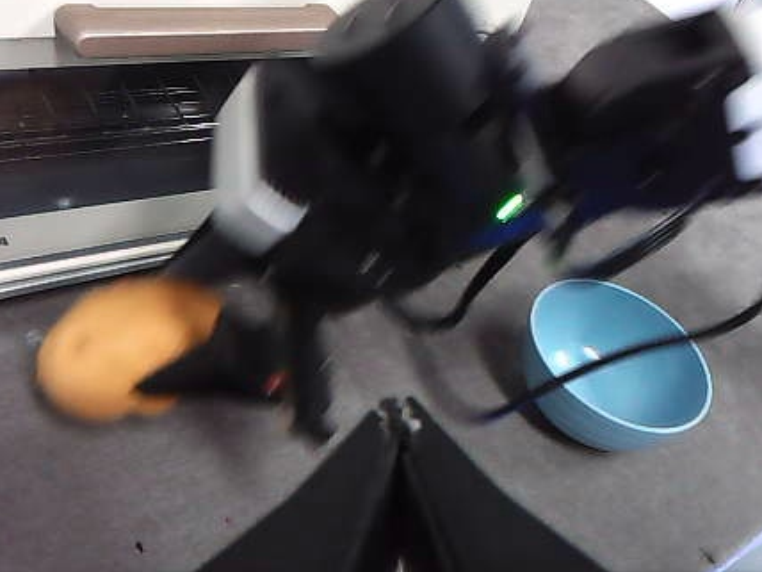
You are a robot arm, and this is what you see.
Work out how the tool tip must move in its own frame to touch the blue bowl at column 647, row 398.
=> 15.9 cm right; 19.3 cm down; 35.1 cm forward.
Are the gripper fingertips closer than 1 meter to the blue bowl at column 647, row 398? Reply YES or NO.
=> YES.
